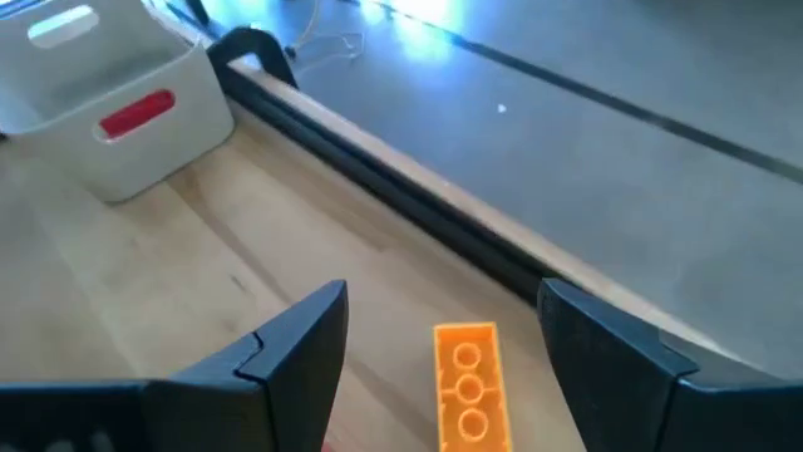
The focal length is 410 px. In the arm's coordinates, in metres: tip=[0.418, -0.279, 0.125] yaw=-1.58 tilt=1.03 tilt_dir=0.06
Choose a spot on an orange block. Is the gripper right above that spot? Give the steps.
Orange block: pixel (467, 384)
Where the gripper would land: (456, 406)
Error right in the image ≈ 0.006 m
Error up in the image ≈ 0.009 m
Image right, in the arm's axes = (cos(yaw), sin(yaw)) = (cos(-1.58), sin(-1.58)) = (-0.009, -1.000)
Image up, in the arm's axes = (-sin(yaw), cos(yaw)) = (1.000, -0.009)
Move = error right × image right + error up × image up = 0.006 × (-0.009, -1.000) + 0.009 × (1.000, -0.009) = (0.009, -0.006) m
New position = tip + move = (0.418, -0.279) + (0.009, -0.006) = (0.427, -0.285) m
Length of the move = √(0.009² + (-0.006)²) = 0.011 m
Lined up (within 0.02 m)? 0.011 < 0.02, so yes
